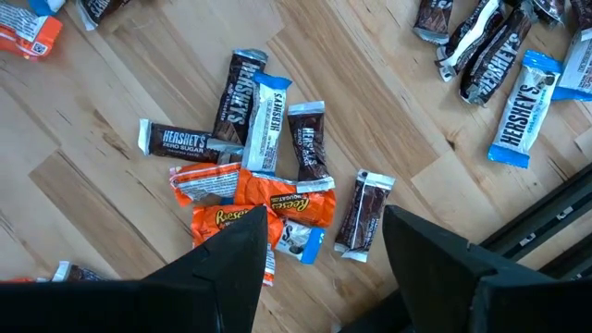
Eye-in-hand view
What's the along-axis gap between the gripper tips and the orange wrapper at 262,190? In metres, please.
0.127
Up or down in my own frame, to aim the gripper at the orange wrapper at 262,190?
down
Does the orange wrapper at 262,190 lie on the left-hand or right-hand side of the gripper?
left
